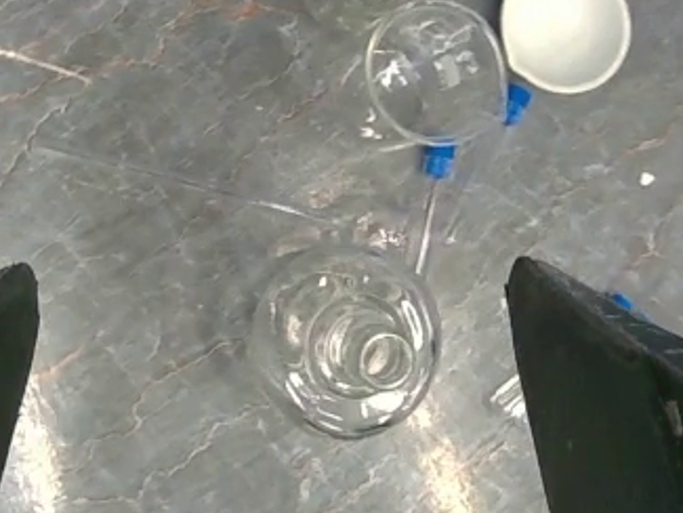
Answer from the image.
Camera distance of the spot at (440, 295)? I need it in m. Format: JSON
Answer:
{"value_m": 0.395}
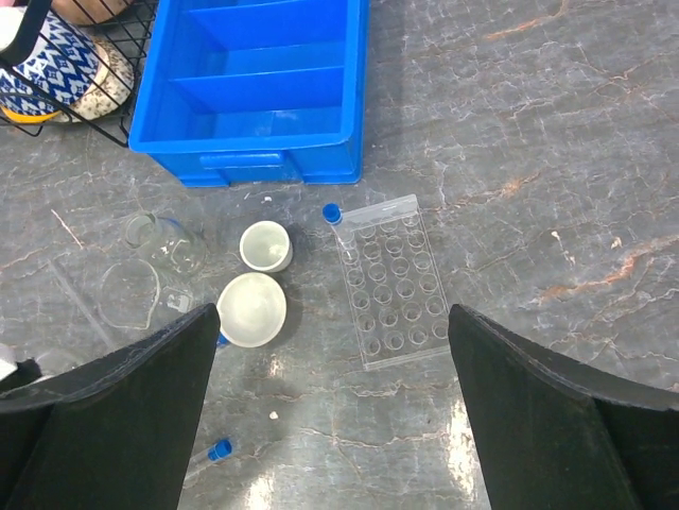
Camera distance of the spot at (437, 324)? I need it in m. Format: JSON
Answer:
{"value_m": 0.352}
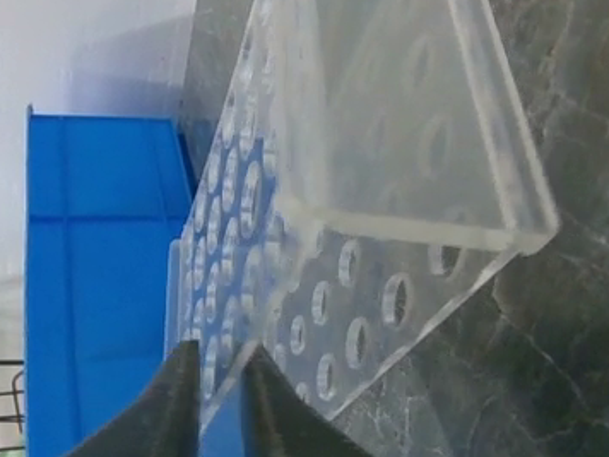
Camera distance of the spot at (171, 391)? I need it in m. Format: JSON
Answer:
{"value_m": 0.106}
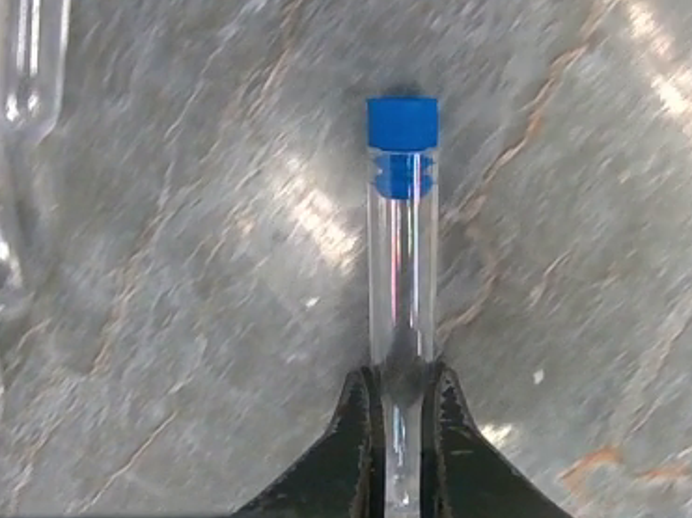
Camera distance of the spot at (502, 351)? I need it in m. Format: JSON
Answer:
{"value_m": 0.146}
